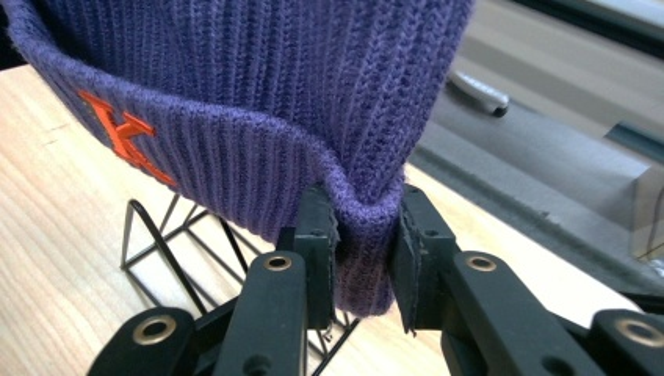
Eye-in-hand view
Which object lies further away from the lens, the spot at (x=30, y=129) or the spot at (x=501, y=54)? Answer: The spot at (x=501, y=54)
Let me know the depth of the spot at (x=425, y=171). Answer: About 1.336 m
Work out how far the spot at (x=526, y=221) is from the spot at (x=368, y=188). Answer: About 1.371 m
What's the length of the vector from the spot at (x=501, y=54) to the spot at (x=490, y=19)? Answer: About 0.120 m
